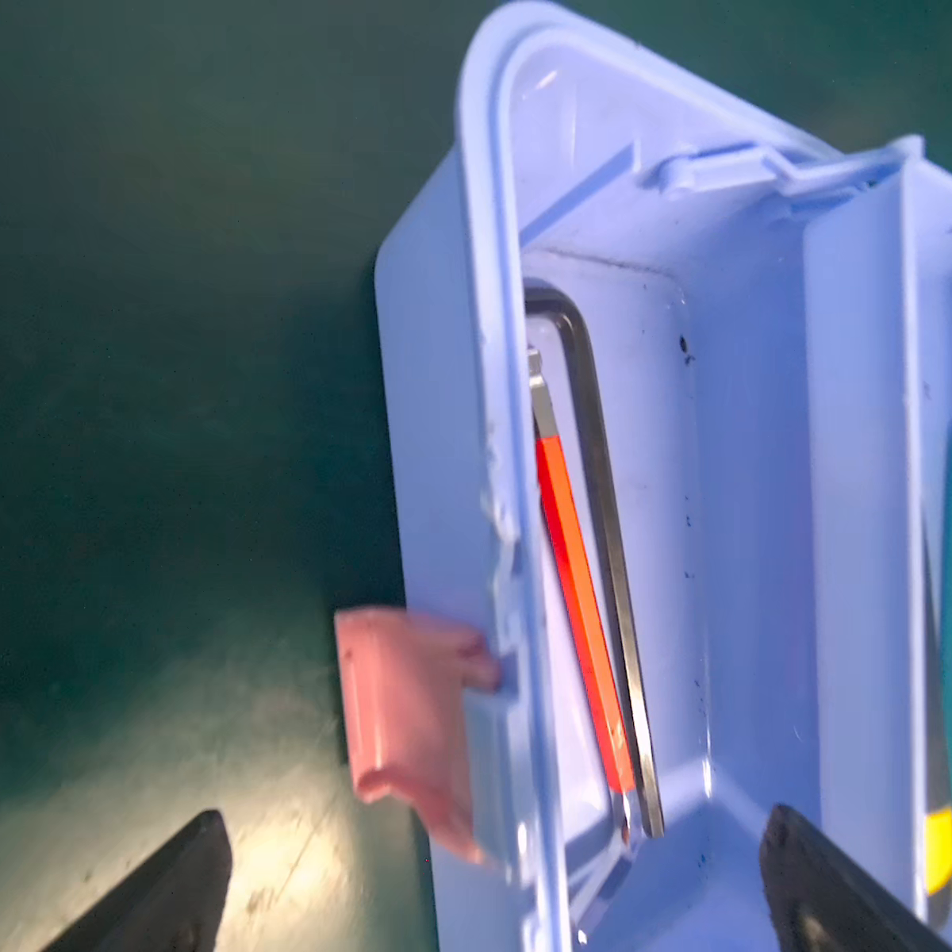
Which way along the left-right axis of the frame is the pink plastic latch seen at <403, 708> from the hand?
left
Which lateral direction increases the gripper's distance from the orange-sleeved hex key seen at <585, 617>?
left
When the pink plastic latch seen at <403, 708> is moved to the dark steel hex key seen at <609, 536>, does it go right or left in the photo?
right
